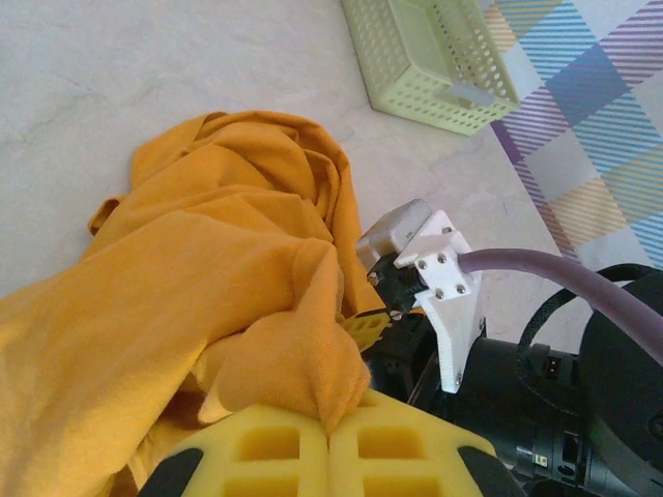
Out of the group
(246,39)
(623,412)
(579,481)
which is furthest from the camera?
(246,39)

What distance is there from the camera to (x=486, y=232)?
0.535 m

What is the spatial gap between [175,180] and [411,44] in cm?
51.0

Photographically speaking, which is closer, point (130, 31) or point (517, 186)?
point (130, 31)

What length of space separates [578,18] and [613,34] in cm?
6.0

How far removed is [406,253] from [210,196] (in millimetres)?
144

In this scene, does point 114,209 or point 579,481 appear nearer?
point 579,481

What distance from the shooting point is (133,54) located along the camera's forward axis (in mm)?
362

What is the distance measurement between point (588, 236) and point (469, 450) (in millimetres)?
718

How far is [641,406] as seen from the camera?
0.120 metres

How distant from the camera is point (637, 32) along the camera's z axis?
562mm

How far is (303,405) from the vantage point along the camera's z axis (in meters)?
0.072

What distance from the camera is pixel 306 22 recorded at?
51.7 cm

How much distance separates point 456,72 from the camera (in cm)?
64.0

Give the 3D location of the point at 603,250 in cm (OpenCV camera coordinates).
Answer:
(44.2, 0.0, 64.1)

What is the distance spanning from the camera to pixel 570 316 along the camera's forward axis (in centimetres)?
56.1

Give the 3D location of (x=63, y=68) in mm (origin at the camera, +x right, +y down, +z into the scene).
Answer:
(-210, -145, 323)

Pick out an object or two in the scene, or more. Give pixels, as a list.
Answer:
- shirt (208, 260)
